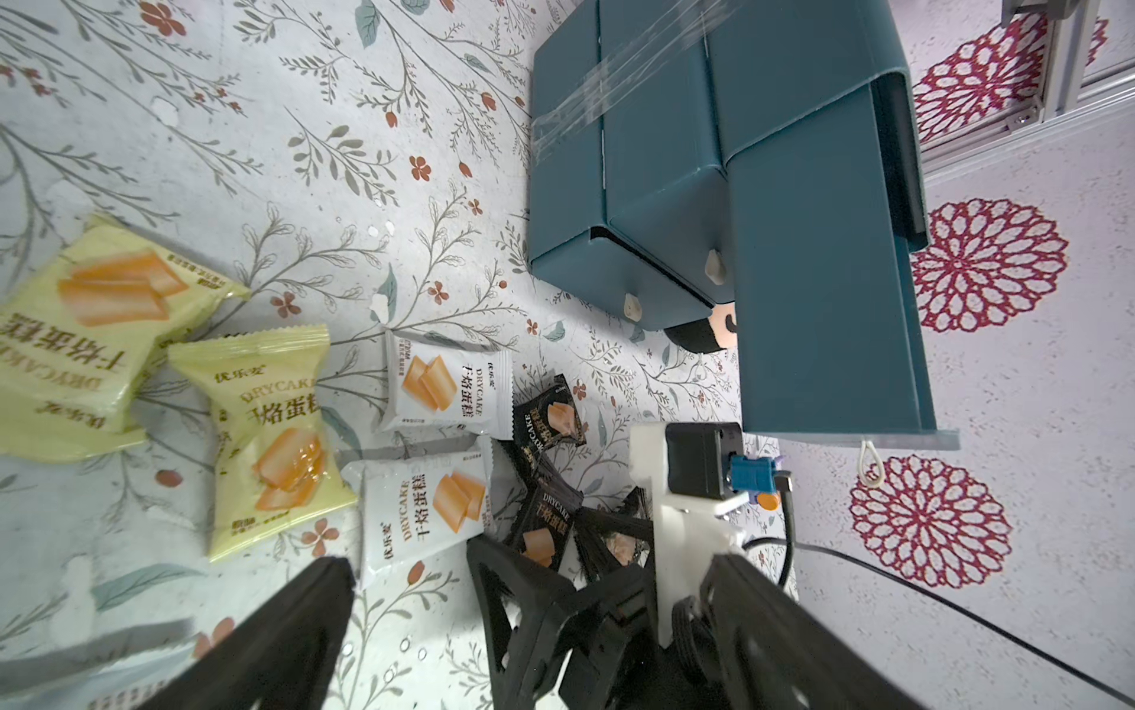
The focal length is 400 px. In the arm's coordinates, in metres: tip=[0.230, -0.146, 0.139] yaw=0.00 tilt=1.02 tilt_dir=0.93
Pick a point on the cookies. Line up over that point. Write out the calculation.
Cookies: pixel (448, 387)
Going straight down, the gripper lands at: (341, 528)
Error right in the image ≈ 0.047 m
Error up in the image ≈ 0.068 m
Image right, in the arm's axes = (cos(yaw), sin(yaw)) = (cos(0.00), sin(0.00)) = (1.000, 0.000)
Image up, in the arm's axes = (-sin(yaw), cos(yaw)) = (0.000, 1.000)
Move = error right * image right + error up * image up = 0.047 * (1.000, 0.000) + 0.068 * (0.000, 1.000) = (0.047, 0.068) m
New position = tip + move = (0.230, -0.146) + (0.047, 0.068) = (0.277, -0.078) m
Distance to move = sqrt(0.047^2 + 0.068^2) = 0.083 m
Lined up before moving (within 0.02 m)? 0.083 >= 0.02, so no
